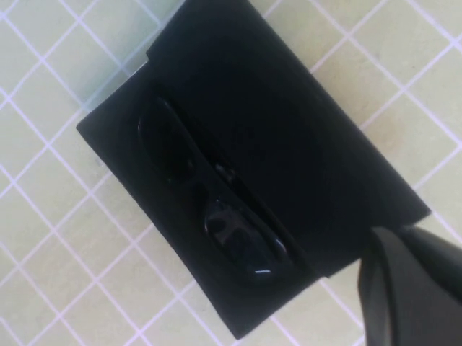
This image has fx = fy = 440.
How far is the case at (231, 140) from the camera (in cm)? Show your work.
Real size ≈ 16.8 cm
Edge pixels: (155, 40), (332, 273)
Size in pixels = √((332 − 155)² + (273 − 40)²) = 293 px
Depth = focal length × real size / size in pixels = 440 × 16.8 / 293 = 25.2 cm
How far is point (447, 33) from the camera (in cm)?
26.9
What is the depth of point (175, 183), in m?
0.26
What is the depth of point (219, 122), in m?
0.25
